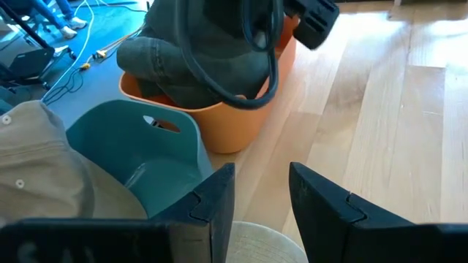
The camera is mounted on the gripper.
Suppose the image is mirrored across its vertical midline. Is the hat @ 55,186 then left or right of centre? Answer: right
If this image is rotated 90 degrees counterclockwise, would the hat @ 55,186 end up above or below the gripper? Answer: below
